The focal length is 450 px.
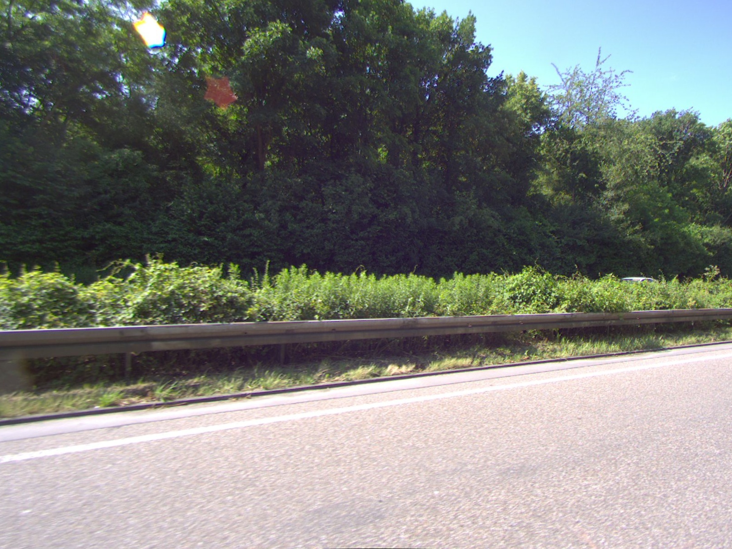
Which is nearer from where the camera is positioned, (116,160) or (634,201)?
(116,160)

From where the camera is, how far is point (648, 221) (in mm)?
40241

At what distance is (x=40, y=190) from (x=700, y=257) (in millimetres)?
54389

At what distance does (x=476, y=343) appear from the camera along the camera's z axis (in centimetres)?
838

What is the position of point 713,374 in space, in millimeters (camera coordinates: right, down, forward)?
(5571, 1537, 7016)

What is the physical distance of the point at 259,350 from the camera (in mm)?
6843

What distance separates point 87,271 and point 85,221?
2.26 meters

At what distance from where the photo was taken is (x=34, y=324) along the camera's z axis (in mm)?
5358

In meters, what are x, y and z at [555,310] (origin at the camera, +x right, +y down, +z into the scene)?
(3.91, 0.72, 9.17)

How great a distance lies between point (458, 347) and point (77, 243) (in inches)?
745

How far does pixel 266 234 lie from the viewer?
78.3 feet

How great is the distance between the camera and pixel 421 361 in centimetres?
725

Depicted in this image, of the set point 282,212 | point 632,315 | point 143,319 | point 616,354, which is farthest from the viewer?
point 282,212

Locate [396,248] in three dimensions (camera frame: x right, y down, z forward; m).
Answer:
(1.88, -1.52, 27.36)

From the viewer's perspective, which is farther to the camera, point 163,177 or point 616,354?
point 163,177

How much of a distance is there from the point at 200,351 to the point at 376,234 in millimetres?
21426

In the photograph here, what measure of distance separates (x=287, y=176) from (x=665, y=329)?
19.5 m

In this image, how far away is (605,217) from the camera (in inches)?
1513

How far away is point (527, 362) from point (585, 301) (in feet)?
9.59

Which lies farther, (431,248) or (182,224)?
(431,248)

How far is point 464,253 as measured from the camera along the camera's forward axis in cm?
3024

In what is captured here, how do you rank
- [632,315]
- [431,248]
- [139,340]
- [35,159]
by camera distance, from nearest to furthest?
1. [139,340]
2. [632,315]
3. [35,159]
4. [431,248]

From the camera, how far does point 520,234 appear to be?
32.4 meters
